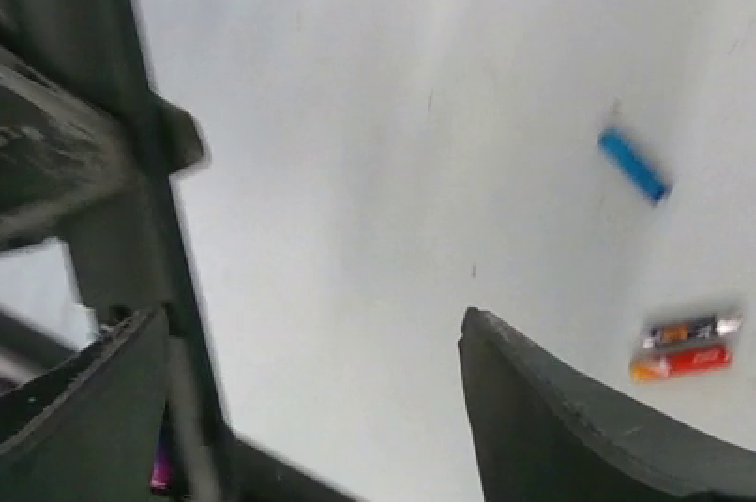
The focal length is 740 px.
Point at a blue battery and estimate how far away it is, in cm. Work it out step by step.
Location: (618, 147)
Edges: (603, 131), (663, 196)
Span in pixels = sqrt((663 - 603)^2 + (196 - 131)^2) = 88 px
True span: about 4.3 cm
Distance from the camera = focal length * true span / span in pixels = 740 * 4.3 / 88 = 36.2 cm
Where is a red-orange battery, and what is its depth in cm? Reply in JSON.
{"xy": [646, 368], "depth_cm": 34.3}
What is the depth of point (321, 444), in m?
0.45
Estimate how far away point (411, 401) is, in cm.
41.7
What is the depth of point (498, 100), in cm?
40.5
